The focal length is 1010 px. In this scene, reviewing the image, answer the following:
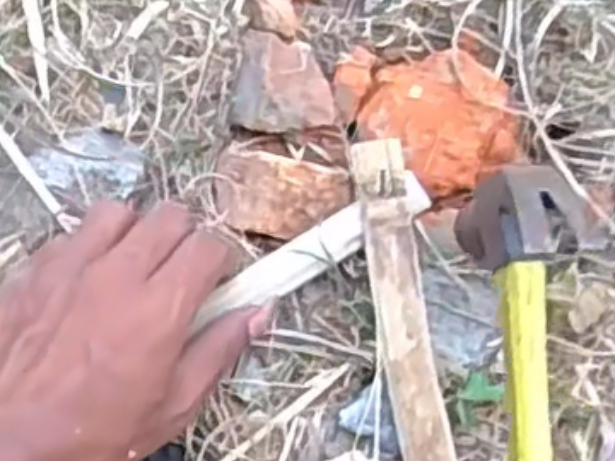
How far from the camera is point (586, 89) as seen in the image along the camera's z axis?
0.460 meters

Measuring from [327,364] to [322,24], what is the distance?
0.158 meters

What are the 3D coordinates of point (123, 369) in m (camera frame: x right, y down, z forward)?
(-0.066, 0.050, 0.358)

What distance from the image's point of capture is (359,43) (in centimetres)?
47.6

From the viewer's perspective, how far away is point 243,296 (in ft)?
1.386

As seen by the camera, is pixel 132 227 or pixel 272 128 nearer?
pixel 132 227

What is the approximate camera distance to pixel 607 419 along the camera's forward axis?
1.402ft

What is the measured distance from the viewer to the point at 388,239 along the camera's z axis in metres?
0.418

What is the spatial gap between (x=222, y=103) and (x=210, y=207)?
4.8cm

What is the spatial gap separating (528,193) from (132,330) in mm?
143

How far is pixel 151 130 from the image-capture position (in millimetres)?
437

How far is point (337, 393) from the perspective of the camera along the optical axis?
0.428 m

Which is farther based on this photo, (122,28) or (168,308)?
(122,28)

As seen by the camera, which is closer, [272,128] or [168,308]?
[168,308]

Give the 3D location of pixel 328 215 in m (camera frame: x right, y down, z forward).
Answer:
(0.009, -0.006, 0.437)

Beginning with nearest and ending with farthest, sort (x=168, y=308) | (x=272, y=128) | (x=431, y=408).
1. (x=168, y=308)
2. (x=431, y=408)
3. (x=272, y=128)

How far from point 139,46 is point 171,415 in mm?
173

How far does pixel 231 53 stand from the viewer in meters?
0.464

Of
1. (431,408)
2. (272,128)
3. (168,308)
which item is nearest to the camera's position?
(168,308)

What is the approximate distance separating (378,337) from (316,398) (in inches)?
1.47

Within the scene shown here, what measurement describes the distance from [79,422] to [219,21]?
204 millimetres

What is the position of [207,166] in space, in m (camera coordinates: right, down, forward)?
(-0.045, -0.028, 0.450)

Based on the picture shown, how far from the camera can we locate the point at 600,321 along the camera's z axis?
433mm
